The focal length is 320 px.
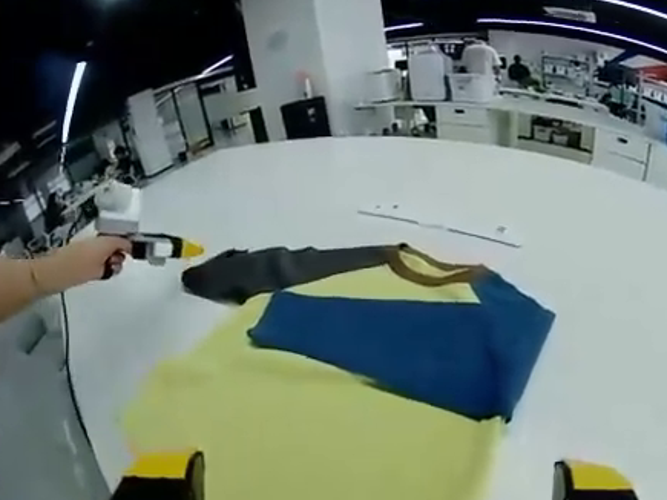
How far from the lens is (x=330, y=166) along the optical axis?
3.057ft

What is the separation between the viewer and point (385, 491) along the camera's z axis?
0.183 m

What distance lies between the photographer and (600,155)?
1530mm

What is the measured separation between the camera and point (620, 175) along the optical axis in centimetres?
64.1

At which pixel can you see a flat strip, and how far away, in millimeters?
[442, 227], 497 millimeters

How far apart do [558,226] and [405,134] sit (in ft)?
8.306

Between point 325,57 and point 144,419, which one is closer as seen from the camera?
point 144,419

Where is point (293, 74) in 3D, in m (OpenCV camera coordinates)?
(-0.416, -1.685, 2.749)

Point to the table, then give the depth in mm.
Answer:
[634,315], 256 mm

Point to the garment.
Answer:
[327,422]

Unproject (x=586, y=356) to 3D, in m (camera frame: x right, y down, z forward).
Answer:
(0.249, 0.095, 0.235)

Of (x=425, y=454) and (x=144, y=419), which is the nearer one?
(x=425, y=454)

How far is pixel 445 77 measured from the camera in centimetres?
211.7

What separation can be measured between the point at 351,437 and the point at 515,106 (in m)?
2.502

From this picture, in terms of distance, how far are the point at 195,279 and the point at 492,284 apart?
43.8cm

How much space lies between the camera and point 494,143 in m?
2.193

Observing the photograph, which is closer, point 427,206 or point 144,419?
point 144,419

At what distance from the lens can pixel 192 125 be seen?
5.670 meters

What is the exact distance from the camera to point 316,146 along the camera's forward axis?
1.241 m

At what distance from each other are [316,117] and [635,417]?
2.865m
